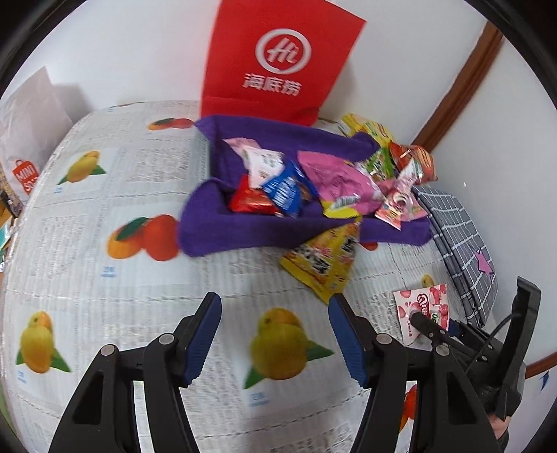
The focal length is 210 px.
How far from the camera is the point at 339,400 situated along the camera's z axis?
5.84 inches

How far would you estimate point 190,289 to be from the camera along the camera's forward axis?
17.2 cm

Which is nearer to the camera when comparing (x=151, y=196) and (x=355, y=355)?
(x=355, y=355)

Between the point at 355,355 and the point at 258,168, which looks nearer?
the point at 355,355

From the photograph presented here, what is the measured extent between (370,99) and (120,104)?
61.2 centimetres

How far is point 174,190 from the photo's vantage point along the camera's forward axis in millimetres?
222

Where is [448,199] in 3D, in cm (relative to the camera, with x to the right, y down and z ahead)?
(45.4, -11.3, 41.6)

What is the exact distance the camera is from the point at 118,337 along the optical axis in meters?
0.13

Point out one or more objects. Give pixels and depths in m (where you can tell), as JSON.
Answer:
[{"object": "yellow packet", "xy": [327, 261], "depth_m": 0.192}, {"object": "red paper bag", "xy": [275, 59], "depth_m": 0.241}, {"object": "fruit-print cloth", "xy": [104, 209], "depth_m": 0.183}, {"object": "purple cloth bin", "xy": [244, 230], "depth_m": 0.191}, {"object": "grey checked folded cloth", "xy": [463, 244]}]

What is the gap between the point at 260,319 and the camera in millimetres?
177

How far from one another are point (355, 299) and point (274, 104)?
33.3 centimetres

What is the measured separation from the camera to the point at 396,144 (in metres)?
0.41

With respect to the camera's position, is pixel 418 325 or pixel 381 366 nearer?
pixel 381 366

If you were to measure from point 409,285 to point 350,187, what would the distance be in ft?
0.52

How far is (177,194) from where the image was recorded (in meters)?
0.22

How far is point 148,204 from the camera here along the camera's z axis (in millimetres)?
203

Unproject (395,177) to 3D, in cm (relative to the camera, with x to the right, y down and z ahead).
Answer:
(21.0, -11.2, 31.9)

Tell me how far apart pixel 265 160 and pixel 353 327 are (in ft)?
0.65
